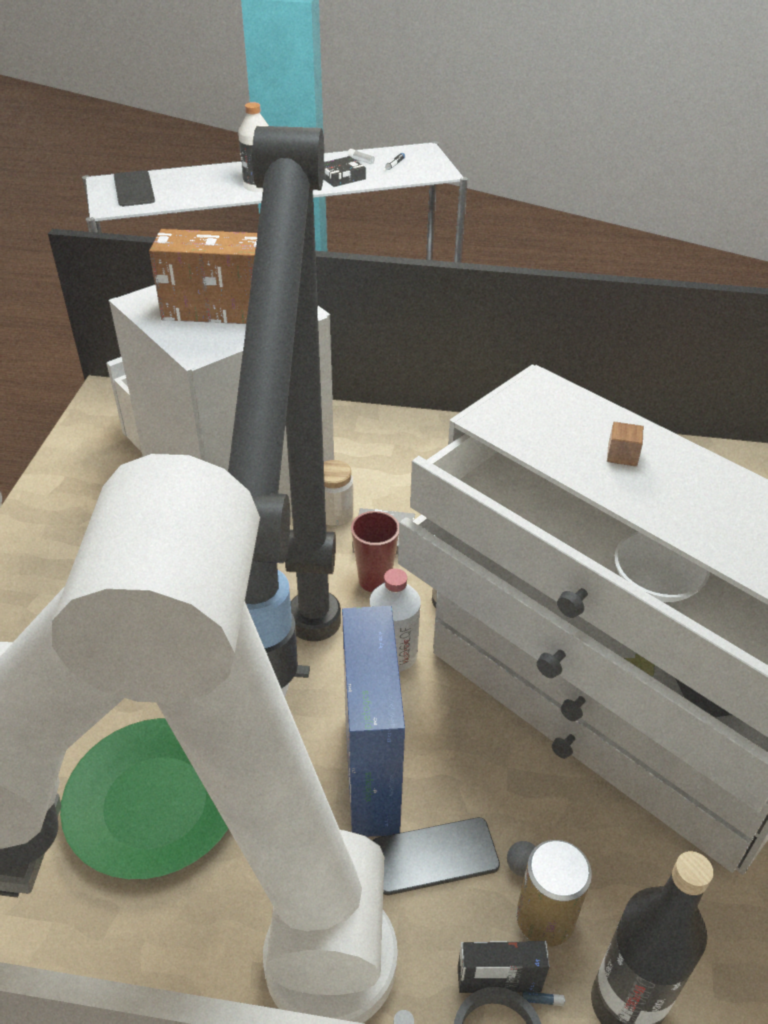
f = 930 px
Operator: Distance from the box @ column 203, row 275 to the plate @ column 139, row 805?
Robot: ~2 feet.
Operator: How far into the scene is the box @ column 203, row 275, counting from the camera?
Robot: ~4 feet.
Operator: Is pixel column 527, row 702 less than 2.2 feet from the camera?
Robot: No.
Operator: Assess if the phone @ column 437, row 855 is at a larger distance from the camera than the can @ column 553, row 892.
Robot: Yes.
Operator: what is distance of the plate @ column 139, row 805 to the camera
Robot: ~4 feet.
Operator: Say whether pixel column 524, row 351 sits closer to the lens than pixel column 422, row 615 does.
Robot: No.
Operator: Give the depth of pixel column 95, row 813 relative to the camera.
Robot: ~4 feet.
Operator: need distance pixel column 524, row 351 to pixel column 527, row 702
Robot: ~2 feet.
